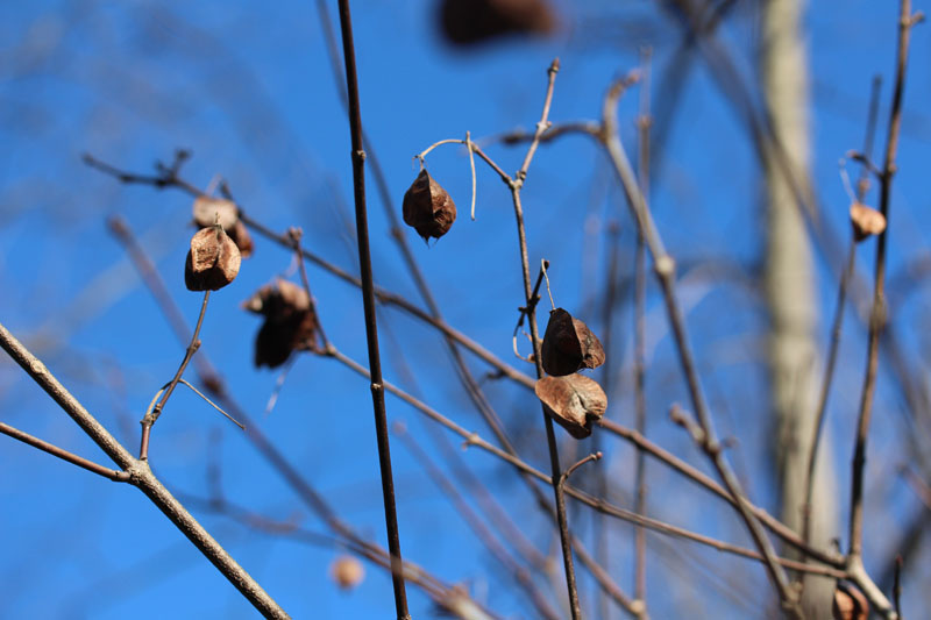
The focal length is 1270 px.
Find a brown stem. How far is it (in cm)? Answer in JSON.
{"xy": [686, 348], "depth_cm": 32.8}
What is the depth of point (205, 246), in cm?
25.2
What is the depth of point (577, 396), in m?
0.243
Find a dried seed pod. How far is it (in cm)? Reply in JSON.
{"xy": [282, 322], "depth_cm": 31.0}
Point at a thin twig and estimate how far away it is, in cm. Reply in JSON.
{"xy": [642, 313], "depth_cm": 35.1}
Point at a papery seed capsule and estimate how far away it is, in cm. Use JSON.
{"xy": [428, 207], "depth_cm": 25.4}
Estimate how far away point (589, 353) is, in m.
0.245
